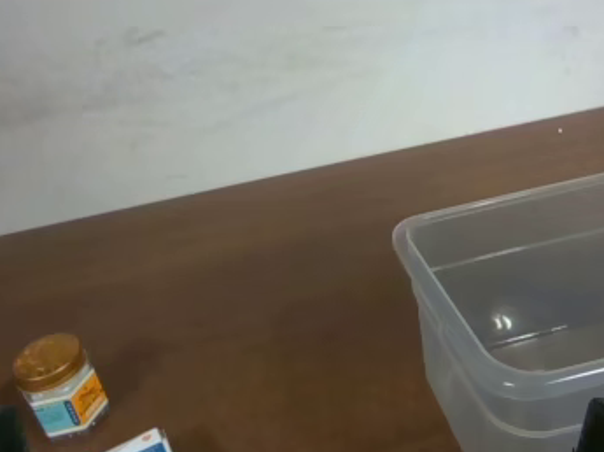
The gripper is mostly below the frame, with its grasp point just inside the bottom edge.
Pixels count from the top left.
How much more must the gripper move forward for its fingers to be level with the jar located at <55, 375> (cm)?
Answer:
17.5 centimetres.
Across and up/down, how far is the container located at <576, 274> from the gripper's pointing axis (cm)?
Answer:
15.8 centimetres to the right and 9.8 centimetres down.
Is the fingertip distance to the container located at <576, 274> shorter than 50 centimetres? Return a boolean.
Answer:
True
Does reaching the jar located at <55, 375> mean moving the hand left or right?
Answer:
Left.
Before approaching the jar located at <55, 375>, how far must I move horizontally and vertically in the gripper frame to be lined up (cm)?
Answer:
14.0 centimetres to the left and 13.7 centimetres down.
